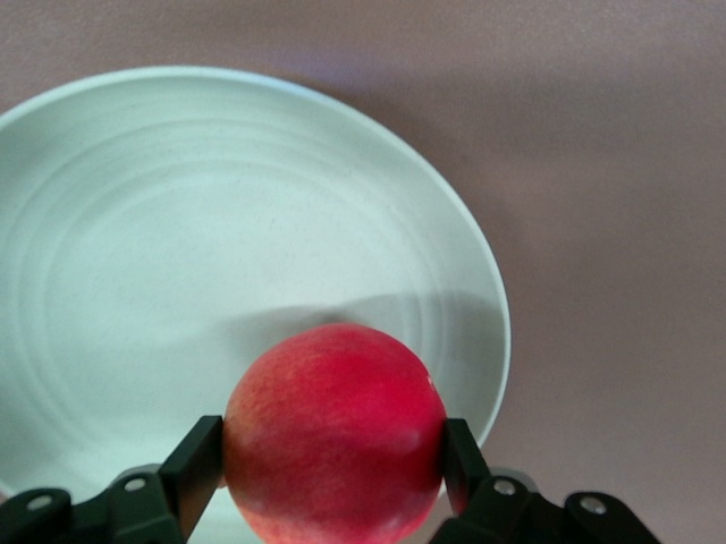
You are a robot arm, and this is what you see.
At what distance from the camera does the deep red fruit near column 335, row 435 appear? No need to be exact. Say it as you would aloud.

one hundred twenty-seven millimetres

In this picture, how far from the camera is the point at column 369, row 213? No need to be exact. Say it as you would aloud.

one hundred seventy-three millimetres

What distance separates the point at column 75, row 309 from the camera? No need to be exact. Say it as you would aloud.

one hundred eighty-one millimetres

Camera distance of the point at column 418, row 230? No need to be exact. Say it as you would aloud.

one hundred seventy-five millimetres

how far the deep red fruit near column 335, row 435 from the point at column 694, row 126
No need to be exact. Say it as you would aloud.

one hundred eighty millimetres

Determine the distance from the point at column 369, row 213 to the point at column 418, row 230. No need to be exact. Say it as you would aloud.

twenty millimetres

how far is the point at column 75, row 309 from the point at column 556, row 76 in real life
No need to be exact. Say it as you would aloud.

two hundred eleven millimetres

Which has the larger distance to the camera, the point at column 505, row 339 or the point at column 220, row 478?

the point at column 505, row 339

